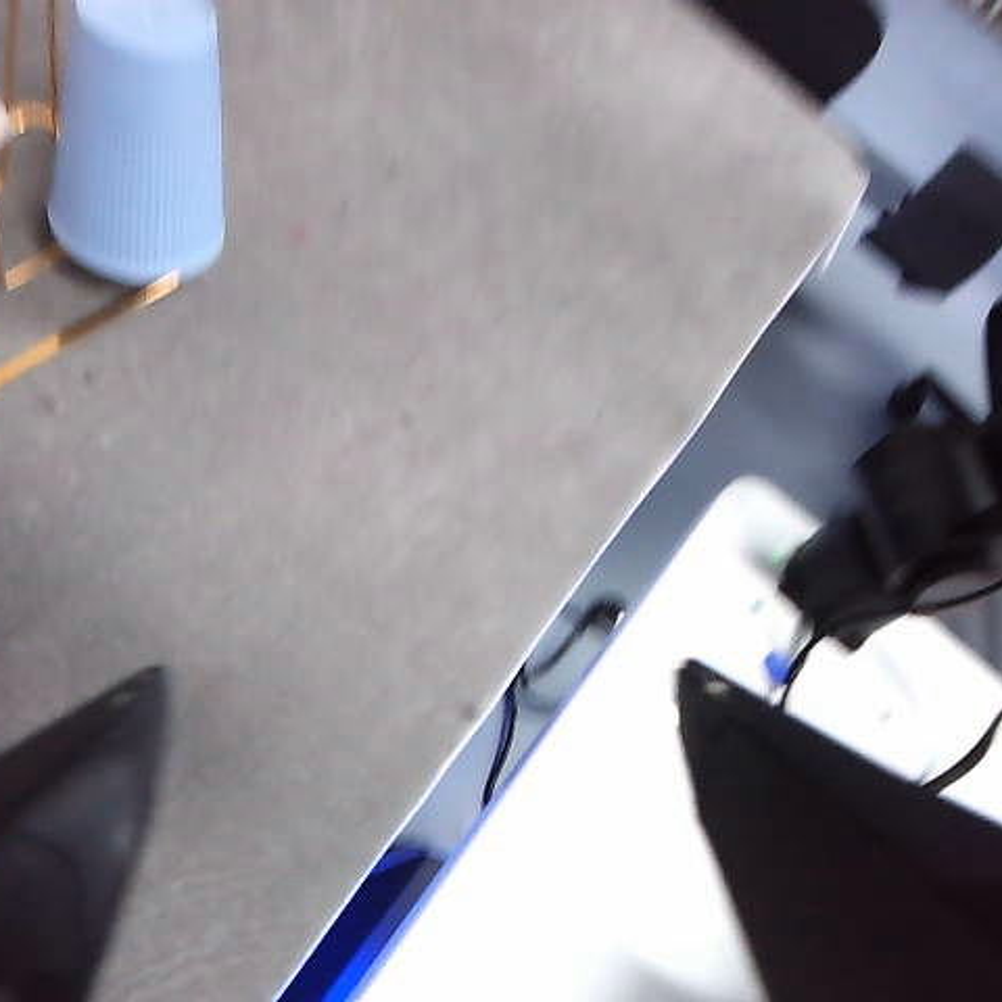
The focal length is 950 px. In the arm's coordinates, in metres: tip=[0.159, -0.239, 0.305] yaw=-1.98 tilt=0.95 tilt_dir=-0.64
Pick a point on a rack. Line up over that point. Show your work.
Rack: pixel (53, 345)
Spot straight below the gripper: (193, 956)
Offset right in the image ≈ -0.103 m
Offset up in the image ≈ 0.271 m
Image right, in the arm's axes = (cos(yaw), sin(yaw)) = (cos(-1.98), sin(-1.98)) = (-0.398, -0.917)
Image up, in the arm's axes = (-sin(yaw), cos(yaw)) = (0.917, -0.398)
Move = offset right · image right + offset up · image up = -0.103 · (-0.398, -0.917) + 0.271 · (0.917, -0.398) = (0.290, -0.013) m
Goal = tip + move = (0.159, -0.239) + (0.290, -0.013) = (0.449, -0.252) m
Distance to move = √(0.290² + (-0.013)²) = 0.290 m
Lined up already (within 0.02 m)? 0.290 ≥ 0.02, so no
